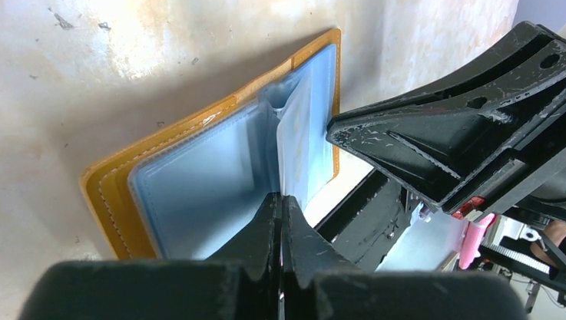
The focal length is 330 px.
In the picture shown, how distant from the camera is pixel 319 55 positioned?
178mm

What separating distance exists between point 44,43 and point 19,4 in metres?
0.011

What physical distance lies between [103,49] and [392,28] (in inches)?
7.95

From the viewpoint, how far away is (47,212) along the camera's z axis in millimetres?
110

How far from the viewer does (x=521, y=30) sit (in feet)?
0.581

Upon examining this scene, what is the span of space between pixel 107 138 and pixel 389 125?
140mm

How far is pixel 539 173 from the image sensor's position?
0.548ft

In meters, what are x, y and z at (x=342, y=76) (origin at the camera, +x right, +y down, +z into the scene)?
(0.038, -0.054, 0.213)

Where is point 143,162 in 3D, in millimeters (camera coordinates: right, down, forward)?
(-49, 1, 117)

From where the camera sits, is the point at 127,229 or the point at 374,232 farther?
the point at 374,232

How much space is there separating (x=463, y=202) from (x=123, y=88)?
185 millimetres

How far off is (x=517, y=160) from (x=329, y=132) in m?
0.098

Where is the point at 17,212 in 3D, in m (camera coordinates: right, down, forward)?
(-0.085, 0.017, 0.104)

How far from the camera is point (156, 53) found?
12.0 cm

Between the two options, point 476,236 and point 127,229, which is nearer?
point 127,229

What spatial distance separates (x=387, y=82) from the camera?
262mm

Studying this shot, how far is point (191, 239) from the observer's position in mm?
133

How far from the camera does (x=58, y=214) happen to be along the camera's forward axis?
0.371ft

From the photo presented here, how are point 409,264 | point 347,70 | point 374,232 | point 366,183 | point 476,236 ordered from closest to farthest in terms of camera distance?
point 347,70
point 366,183
point 374,232
point 409,264
point 476,236

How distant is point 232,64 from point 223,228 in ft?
0.237

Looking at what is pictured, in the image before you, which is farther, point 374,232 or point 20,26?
point 374,232

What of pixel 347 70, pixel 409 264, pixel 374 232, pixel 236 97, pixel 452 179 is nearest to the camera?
pixel 236 97

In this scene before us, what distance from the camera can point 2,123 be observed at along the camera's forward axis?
94 mm
